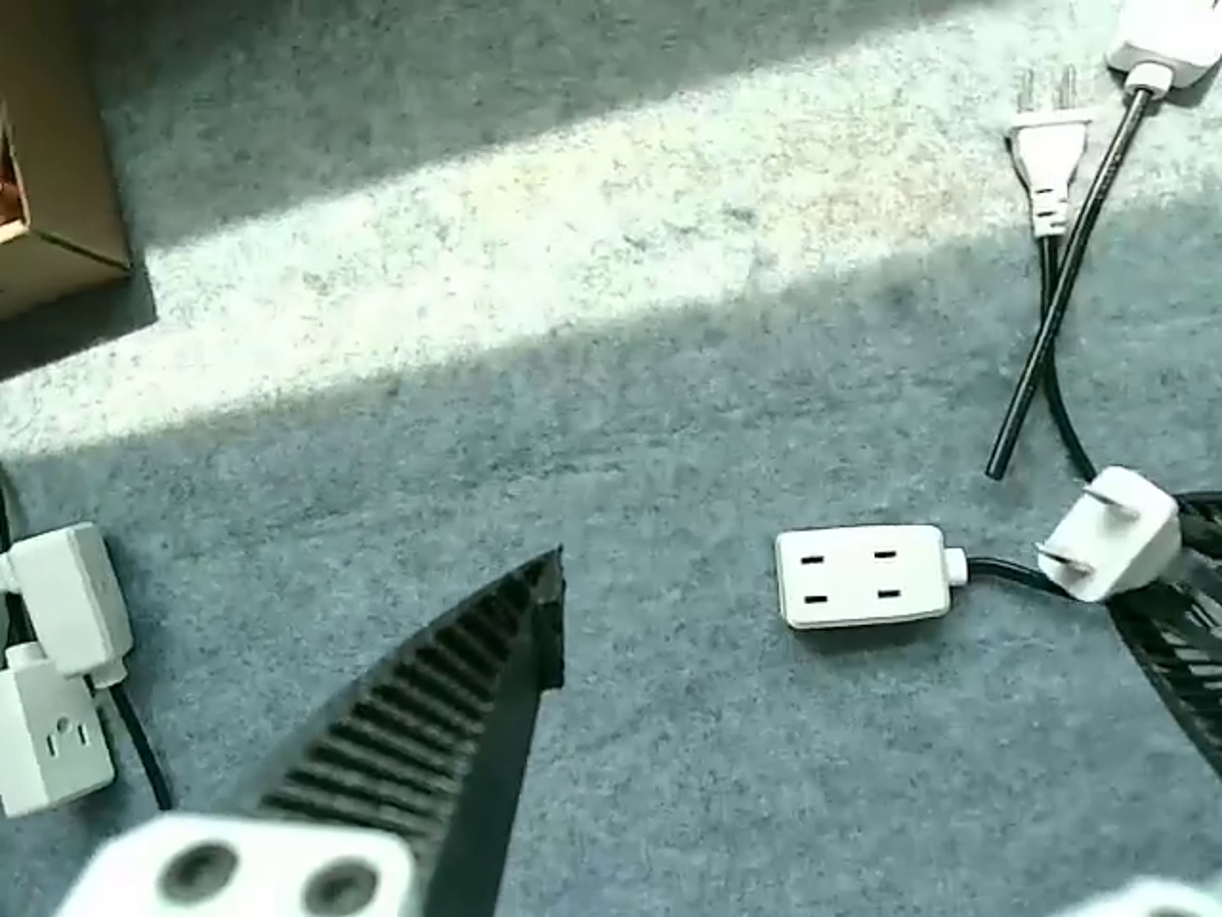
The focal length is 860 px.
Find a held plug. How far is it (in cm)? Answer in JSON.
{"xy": [1104, 539], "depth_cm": 14.9}
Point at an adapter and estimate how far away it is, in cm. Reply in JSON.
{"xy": [48, 671], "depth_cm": 29.6}
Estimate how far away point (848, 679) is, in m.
0.273
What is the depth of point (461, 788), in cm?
8.7
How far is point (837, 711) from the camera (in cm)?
27.3
